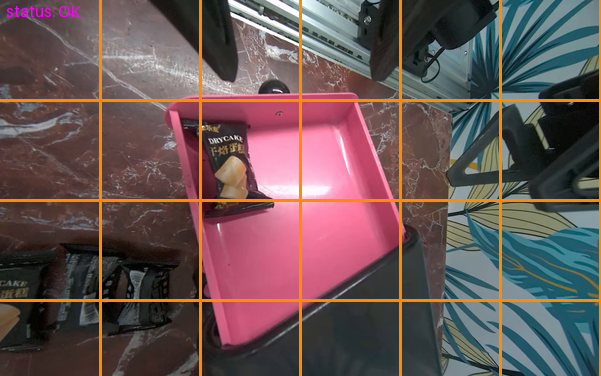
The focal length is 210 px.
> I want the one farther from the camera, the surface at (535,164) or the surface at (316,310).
The surface at (535,164)
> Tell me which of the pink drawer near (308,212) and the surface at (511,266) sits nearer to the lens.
The pink drawer near (308,212)
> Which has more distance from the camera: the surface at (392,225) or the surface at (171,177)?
The surface at (171,177)
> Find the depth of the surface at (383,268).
16.0 cm
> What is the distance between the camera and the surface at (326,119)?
23.5 cm
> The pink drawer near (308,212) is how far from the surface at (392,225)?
8.4 cm
